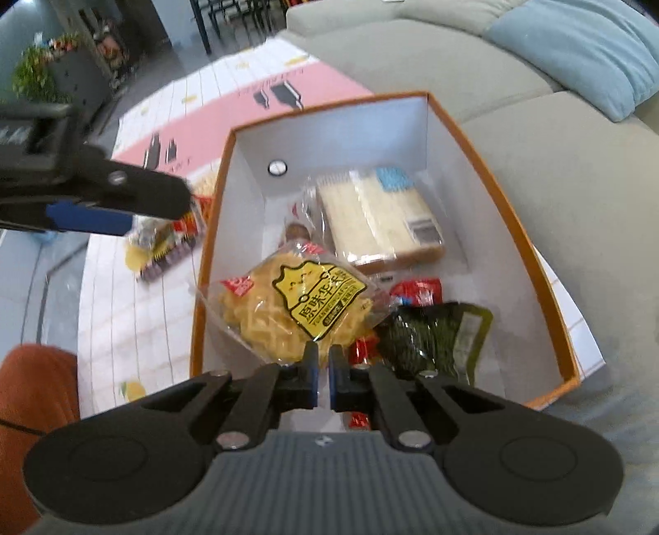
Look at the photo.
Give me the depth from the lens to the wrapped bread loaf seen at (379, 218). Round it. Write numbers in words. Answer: twenty-eight centimetres
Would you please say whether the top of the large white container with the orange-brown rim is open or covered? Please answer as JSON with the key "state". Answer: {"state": "open"}
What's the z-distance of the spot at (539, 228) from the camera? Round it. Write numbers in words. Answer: twenty-nine centimetres
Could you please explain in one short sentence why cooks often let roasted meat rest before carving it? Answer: Resting helps the meat hold on to its juices when it is carved.
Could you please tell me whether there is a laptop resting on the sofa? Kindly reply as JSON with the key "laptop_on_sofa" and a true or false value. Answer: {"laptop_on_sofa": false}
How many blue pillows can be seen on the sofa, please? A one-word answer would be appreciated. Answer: One
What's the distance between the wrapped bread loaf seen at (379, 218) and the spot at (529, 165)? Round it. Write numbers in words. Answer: twenty-five centimetres
